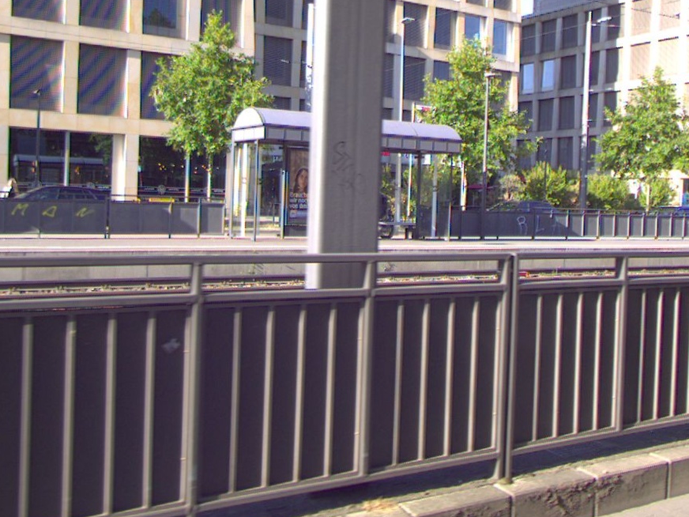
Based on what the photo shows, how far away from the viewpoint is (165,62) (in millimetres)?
29999

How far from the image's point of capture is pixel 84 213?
55.8 ft

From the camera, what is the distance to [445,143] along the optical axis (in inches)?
776

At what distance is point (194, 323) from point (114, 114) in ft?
100

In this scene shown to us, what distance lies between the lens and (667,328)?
3.98 metres

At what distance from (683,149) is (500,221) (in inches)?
941

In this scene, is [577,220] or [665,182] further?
[665,182]

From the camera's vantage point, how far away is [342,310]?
3.01 metres

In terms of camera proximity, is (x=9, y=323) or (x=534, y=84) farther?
(x=534, y=84)

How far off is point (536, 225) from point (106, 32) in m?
21.2

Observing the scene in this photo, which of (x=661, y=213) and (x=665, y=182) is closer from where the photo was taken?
(x=661, y=213)

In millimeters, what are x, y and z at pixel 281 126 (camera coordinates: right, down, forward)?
(-1419, -2847, 17281)

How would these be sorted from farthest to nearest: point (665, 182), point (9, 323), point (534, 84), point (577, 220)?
point (534, 84) > point (665, 182) > point (577, 220) > point (9, 323)

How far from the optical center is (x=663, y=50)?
211 ft

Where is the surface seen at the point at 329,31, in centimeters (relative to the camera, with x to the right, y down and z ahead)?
(-6, -86, 300)

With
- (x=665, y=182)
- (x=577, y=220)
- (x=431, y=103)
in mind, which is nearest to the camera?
(x=577, y=220)

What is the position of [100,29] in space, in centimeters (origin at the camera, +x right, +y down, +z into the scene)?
(-1084, -975, 3391)

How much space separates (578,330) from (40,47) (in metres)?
33.9

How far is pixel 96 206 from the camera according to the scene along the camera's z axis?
17168 millimetres

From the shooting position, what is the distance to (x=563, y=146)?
73742 mm

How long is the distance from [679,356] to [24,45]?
33912mm

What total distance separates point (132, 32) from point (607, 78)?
47.8 meters

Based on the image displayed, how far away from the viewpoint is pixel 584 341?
144 inches
